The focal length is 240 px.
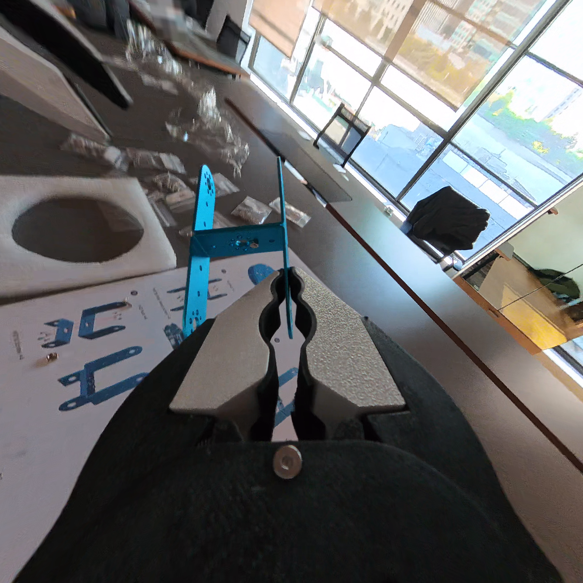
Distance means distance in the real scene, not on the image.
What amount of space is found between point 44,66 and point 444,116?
3702mm

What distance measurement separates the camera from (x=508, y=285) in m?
2.539

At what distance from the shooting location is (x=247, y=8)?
3.717 meters

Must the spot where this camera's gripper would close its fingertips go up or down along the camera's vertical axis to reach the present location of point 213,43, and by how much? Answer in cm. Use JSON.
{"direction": "up", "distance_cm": 257.5}

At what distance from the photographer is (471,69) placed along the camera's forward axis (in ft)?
8.069

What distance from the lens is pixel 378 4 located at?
2816 millimetres

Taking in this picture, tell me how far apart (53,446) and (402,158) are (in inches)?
151.40

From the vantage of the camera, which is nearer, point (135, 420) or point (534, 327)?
point (135, 420)

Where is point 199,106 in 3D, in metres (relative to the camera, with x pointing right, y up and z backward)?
(-0.173, 0.347, -0.458)

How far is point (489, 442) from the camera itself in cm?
27.1

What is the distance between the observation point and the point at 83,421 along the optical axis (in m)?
0.143

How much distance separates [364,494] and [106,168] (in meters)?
0.366

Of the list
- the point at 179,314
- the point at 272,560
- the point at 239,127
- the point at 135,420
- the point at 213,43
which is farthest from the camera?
the point at 213,43

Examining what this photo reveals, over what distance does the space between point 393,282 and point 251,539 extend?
396 millimetres

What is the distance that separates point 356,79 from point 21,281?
4302 millimetres

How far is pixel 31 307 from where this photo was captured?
6.65 inches

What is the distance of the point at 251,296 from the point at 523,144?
3.544 metres

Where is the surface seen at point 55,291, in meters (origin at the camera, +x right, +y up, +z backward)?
(-0.177, 0.000, -0.183)

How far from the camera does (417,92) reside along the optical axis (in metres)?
2.826

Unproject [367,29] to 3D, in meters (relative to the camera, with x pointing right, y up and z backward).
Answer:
(0.925, 3.174, -2.964)

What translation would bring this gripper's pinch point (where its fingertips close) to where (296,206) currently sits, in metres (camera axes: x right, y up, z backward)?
(0.010, 0.128, -0.256)

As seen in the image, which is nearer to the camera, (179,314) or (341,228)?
(179,314)

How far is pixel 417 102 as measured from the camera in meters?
2.863

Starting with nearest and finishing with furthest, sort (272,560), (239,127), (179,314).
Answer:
(272,560) → (179,314) → (239,127)

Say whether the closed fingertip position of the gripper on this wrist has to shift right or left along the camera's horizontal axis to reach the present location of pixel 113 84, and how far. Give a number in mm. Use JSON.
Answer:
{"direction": "left", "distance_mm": 101}

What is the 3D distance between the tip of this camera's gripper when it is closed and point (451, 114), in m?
3.637

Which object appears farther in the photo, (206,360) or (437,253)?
(437,253)
